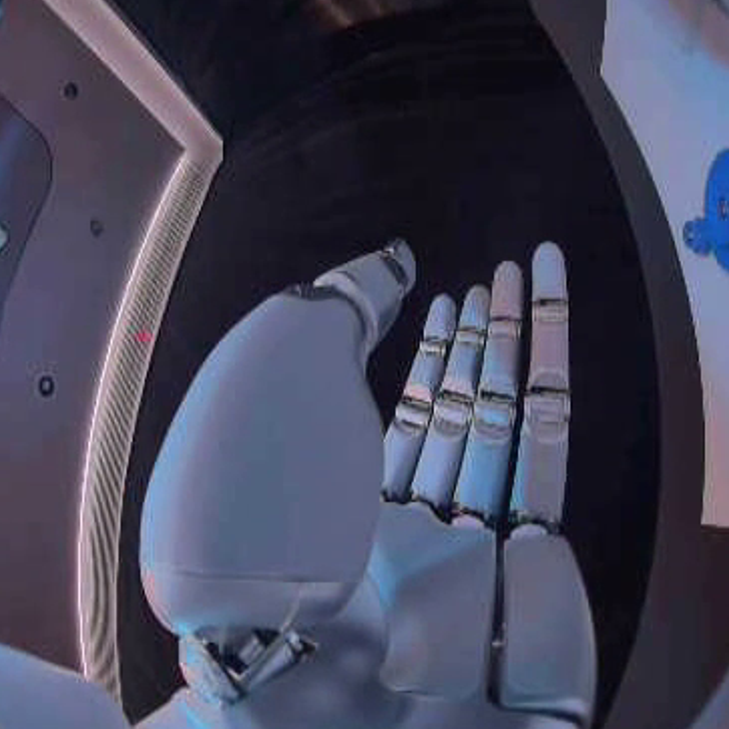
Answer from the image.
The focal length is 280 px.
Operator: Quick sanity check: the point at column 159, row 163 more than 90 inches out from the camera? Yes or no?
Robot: no
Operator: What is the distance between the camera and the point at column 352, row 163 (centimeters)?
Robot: 77.3 centimeters
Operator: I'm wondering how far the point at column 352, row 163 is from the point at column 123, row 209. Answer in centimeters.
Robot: 109.3 centimeters
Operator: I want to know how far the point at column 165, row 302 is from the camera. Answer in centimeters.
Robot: 108.2 centimeters
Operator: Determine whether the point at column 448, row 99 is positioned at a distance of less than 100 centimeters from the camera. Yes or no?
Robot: yes
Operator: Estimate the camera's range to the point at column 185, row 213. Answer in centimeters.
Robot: 111.4 centimeters
